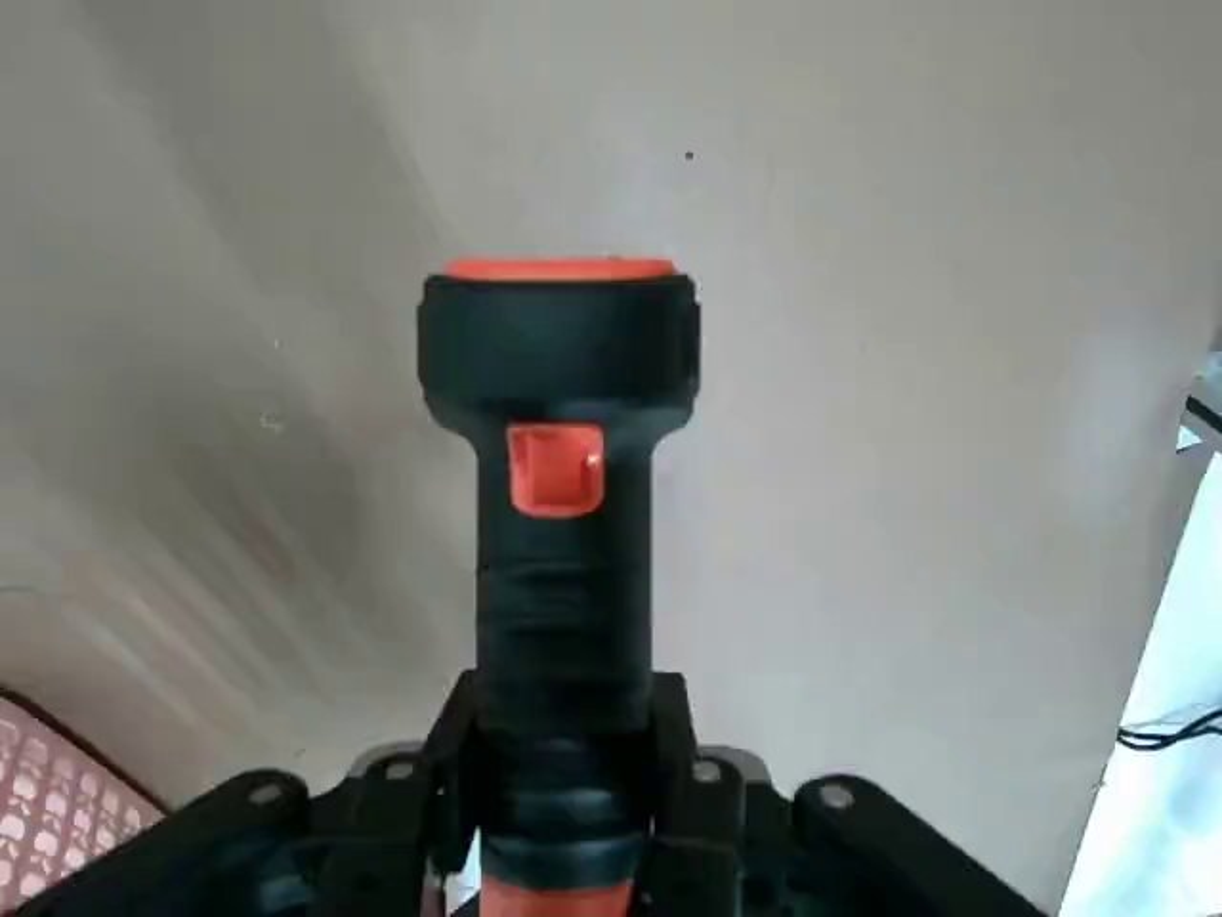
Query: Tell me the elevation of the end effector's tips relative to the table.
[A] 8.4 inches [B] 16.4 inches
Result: A
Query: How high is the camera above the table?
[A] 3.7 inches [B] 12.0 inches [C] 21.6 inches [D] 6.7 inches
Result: B
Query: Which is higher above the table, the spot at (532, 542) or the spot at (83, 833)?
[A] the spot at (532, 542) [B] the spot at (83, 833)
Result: A
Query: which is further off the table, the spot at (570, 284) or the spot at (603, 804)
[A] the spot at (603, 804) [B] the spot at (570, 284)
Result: A
